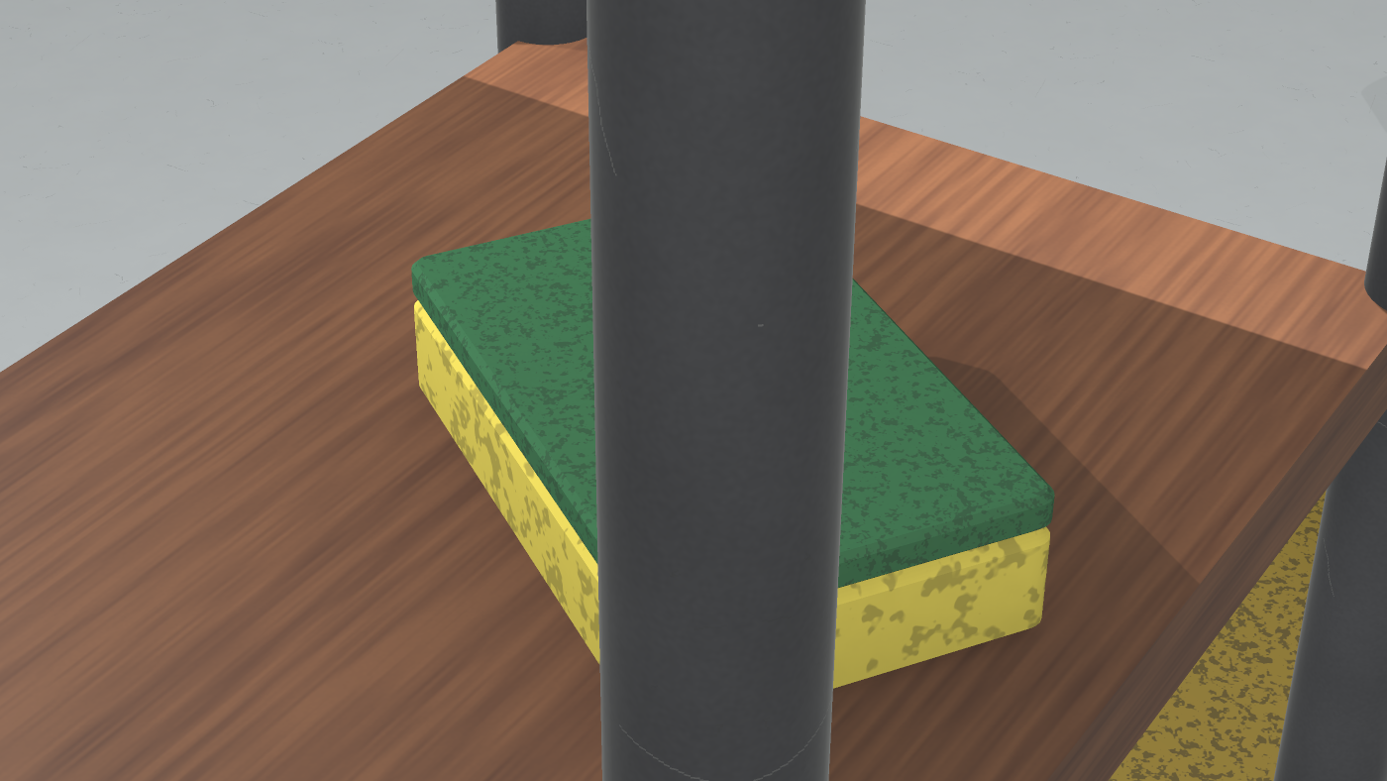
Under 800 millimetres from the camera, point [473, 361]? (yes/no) Yes
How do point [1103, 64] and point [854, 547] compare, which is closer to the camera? Point [854, 547]
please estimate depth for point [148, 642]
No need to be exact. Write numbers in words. Three hundred fifty-eight millimetres
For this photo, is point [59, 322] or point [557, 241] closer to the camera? Point [557, 241]
